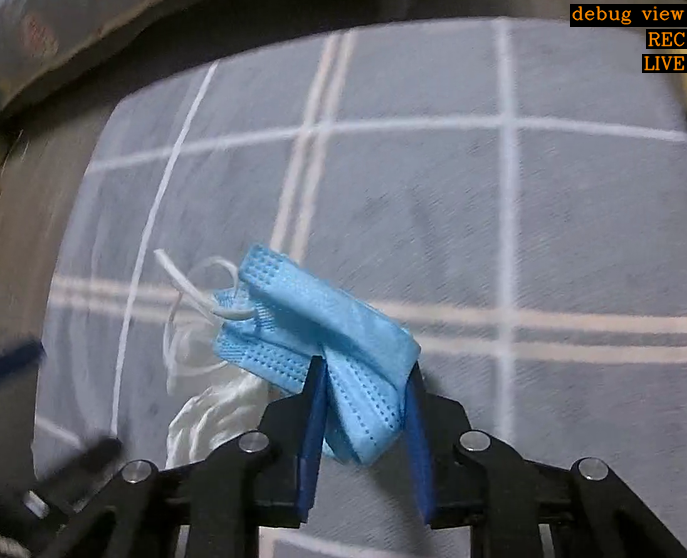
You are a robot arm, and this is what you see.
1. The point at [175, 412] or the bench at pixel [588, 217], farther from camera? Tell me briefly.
The point at [175, 412].
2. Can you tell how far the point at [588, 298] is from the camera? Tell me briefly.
Roughly 16 centimetres from the viewpoint.
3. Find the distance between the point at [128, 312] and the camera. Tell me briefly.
25 centimetres from the camera.
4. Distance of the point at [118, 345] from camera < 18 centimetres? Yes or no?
no
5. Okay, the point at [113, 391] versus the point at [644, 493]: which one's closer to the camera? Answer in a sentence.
The point at [644, 493] is closer.
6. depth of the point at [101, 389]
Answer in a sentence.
That's 24 centimetres.
